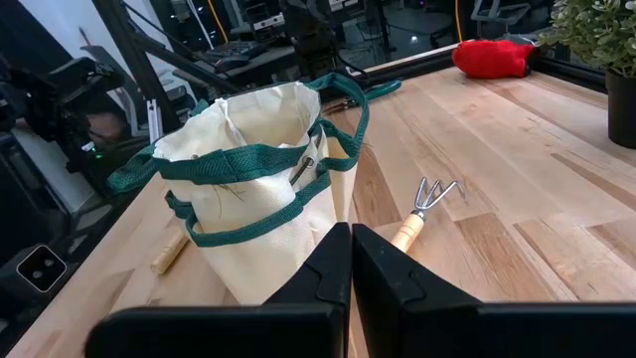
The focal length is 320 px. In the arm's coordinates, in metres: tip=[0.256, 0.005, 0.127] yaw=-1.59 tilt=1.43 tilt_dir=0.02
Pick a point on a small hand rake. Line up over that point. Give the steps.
Small hand rake: at (422, 210)
Where the gripper would land: below the image
Gap right in the image ≈ 0.053 m
Gap up in the image ≈ 0.168 m
Image right, in the arm's axes = (cos(yaw), sin(yaw)) = (cos(-1.59), sin(-1.59)) = (-0.019, -1.000)
Image up, in the arm's axes = (-sin(yaw), cos(yaw)) = (1.000, -0.019)
Move = gap right * image right + gap up * image up = 0.053 * (-0.019, -1.000) + 0.168 * (1.000, -0.019) = (0.167, -0.056) m
Target = tip + move = (0.256, 0.005) + (0.167, -0.056) = (0.423, -0.051) m
Length of the move = sqrt(0.167^2 + (-0.056)^2) = 0.176 m
Lined up already (within 0.02 m)? 0.176 >= 0.02, so no
